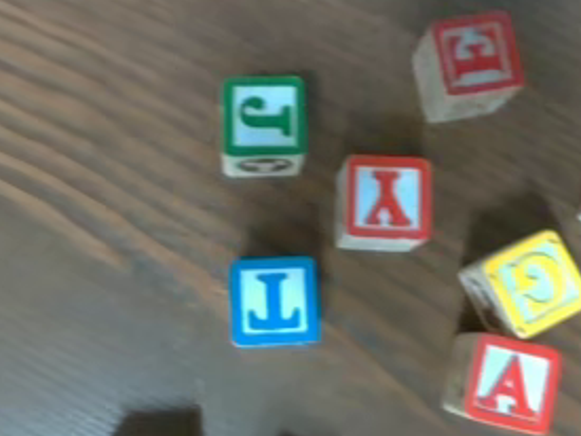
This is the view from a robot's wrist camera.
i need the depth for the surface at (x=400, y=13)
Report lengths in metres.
0.295 metres.
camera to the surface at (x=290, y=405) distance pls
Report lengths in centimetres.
26.3 centimetres.
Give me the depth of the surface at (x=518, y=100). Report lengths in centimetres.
29.1 centimetres.
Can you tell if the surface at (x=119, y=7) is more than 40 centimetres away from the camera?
Nope.
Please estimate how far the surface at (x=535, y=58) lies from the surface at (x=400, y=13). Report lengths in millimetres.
59 millimetres.
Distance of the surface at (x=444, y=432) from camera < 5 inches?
Nope.
